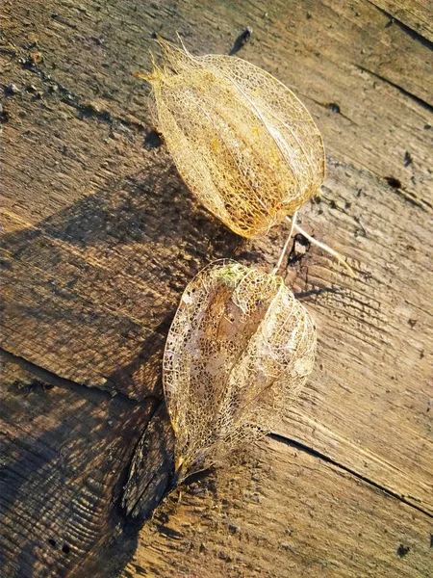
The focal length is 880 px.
Can you tell how far the lacy seed pod skeleton at (239, 140) is from the camera, in m?
Answer: 0.196
camera to the surface at (225, 29) distance pls
Measure in m.
Answer: 0.215
Estimate the camera's range to the surface at (424, 433). Measure in m.
Answer: 0.222
